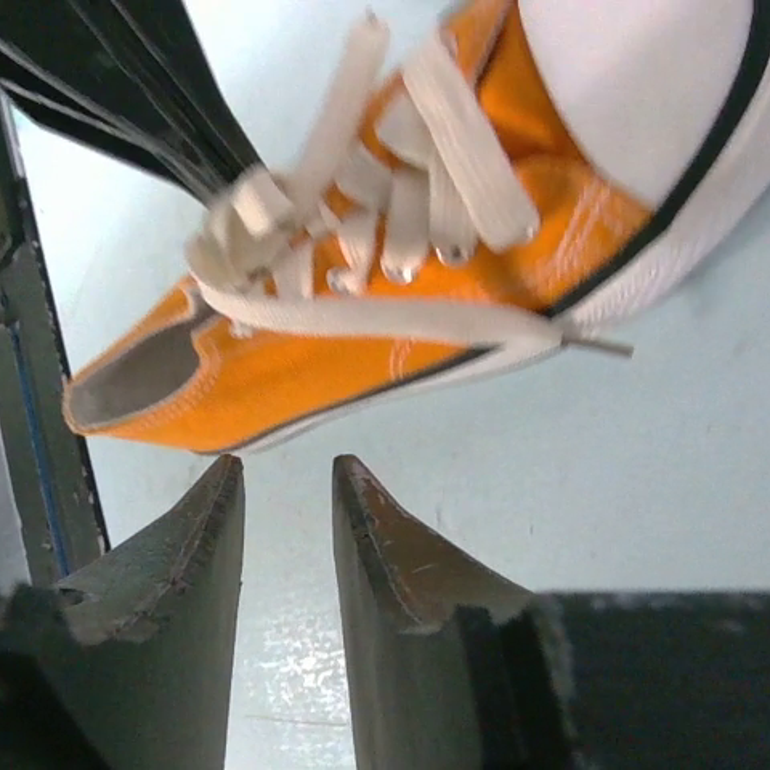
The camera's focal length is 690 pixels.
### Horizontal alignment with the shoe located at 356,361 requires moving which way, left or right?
Going by the photo, right.

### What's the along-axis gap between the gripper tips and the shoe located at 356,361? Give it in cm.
That'd be 5.3cm.

